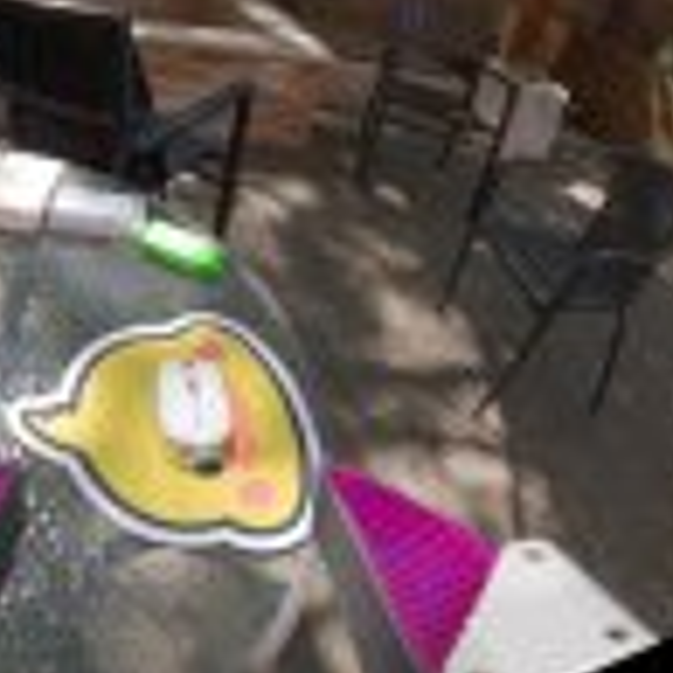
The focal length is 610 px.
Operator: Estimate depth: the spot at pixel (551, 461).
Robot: The spot at pixel (551, 461) has a depth from the camera of 1.69 m.
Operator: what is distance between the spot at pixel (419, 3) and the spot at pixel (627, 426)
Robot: The direct distance between the spot at pixel (419, 3) and the spot at pixel (627, 426) works out to 1.98 m.
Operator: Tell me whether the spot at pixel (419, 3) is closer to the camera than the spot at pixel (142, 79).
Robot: Nope
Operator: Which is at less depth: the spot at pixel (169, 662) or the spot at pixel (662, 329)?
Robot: Of the spot at pixel (169, 662) and the spot at pixel (662, 329), the shallower in depth is the spot at pixel (169, 662).
